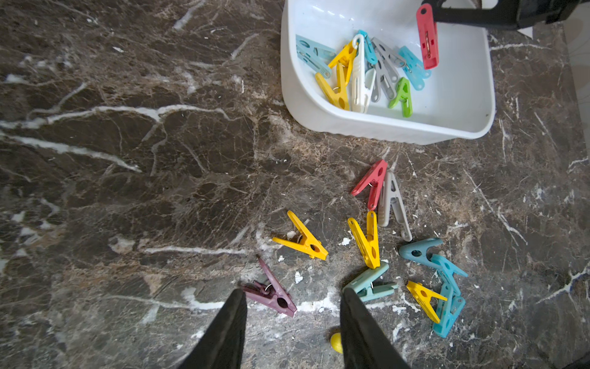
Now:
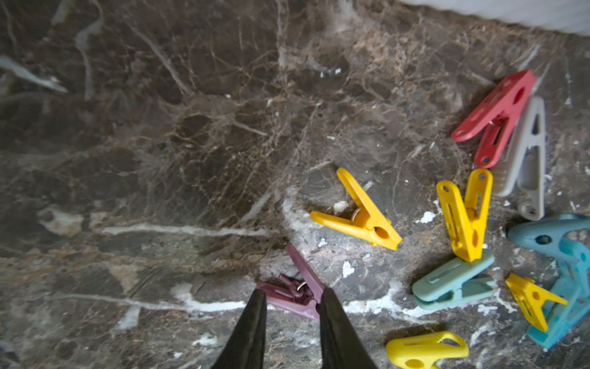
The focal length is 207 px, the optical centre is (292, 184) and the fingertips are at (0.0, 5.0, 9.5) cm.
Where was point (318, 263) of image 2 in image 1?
[278, 272]
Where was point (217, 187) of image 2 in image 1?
[217, 223]
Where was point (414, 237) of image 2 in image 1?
[339, 254]
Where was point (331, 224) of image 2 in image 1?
[283, 242]
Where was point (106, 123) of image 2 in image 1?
[159, 187]
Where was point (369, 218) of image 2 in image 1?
[307, 239]
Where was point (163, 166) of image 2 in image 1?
[187, 211]
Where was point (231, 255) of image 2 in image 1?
[222, 267]
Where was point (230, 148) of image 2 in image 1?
[226, 200]
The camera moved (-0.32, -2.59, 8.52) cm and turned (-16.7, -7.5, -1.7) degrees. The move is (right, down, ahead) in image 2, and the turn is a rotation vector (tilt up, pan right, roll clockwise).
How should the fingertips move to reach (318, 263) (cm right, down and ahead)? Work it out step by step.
Same point in image 1: (278, 272)
Lens distortion: small
With the camera's turn undone = (278, 272) rotated by (16.7, 7.5, 1.7) degrees = (304, 207)
Parallax in y = 207 - 263 = -56 px
Pixels from centre = 207 - 184 = 23 px
Depth = (focal length * move down - pixels from centre * move ahead) / parallax = (207 * (-2.59) - 23 * 8.52) / (-56) = (-536.13 - 195.96) / (-56) = -732.09 / (-56) = 13.1 cm
Right of the camera ~ 1.7 cm
Down from the camera ~ 4.7 cm
From the fingertips = (right, down, depth) - fingertips = (1.7, 4.7, 13.1) - (0.0, 5.0, 9.5) = (1.7, -0.3, 3.6) cm
Between the fingers? no
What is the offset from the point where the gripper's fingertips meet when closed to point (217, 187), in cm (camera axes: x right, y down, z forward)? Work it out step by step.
Same point in image 1: (217, 223)
Lens distortion: small
With the camera's turn undone = (217, 223) rotated by (16.7, 7.5, 1.7) degrees = (247, 160)
Parallax in x = 247 - 217 = 30 px
Pixels from centre = 247 - 292 = -45 px
Depth = (focal length * move right - pixels from centre * move ahead) / parallax = (207 * (-0.32) - (-45) * 8.52) / 30 = (-66.24 - (-383.4)) / 30 = 317.16 / 30 = 10.6 cm
Right of the camera = (x - centre x) * depth / focal length = (217 - 292) * 10.6 / 207 = -3.8 cm
Down from the camera = (y - centre y) * depth / focal length = (187 - 184) * 10.6 / 207 = 0.2 cm
From the fingertips = (right, down, depth) - fingertips = (-3.8, 0.2, 10.6) - (0.0, 5.0, 9.5) = (-3.8, -4.8, 1.1) cm
Between the fingers? no
